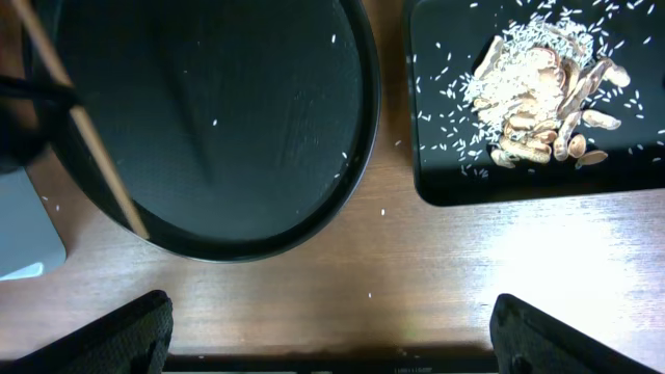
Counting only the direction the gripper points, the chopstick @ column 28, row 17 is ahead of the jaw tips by 30.4 centimetres.
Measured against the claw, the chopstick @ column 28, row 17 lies left.
